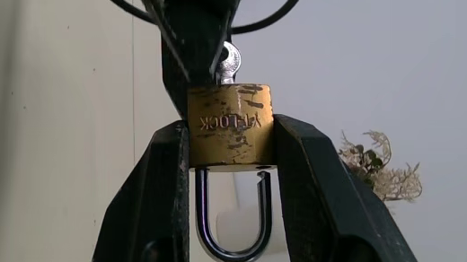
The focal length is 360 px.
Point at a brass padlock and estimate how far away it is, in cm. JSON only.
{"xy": [229, 115], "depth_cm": 9.5}
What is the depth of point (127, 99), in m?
0.384
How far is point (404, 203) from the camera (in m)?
0.556
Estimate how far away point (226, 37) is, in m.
0.098
